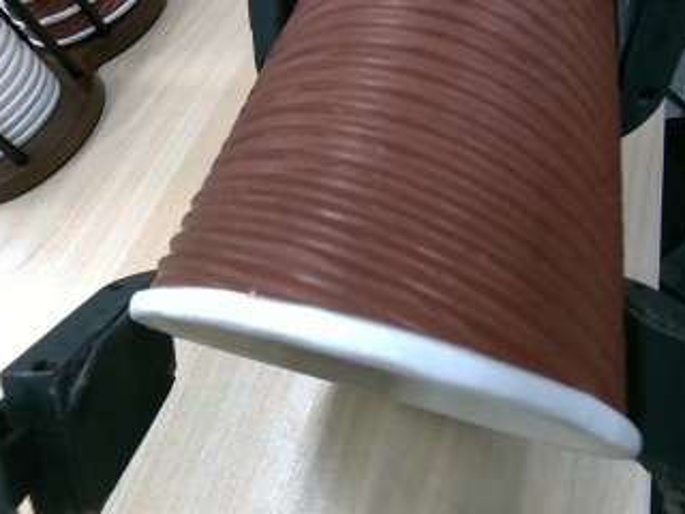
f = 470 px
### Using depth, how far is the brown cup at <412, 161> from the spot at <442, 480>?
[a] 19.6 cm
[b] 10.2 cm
[b]

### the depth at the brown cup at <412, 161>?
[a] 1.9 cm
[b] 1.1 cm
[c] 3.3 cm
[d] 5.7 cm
[d]

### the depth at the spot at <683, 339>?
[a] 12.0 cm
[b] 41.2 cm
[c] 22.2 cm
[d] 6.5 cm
[d]

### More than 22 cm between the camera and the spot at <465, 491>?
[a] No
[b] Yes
[a]

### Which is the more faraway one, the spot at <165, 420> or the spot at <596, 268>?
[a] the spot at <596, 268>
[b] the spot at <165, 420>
[b]

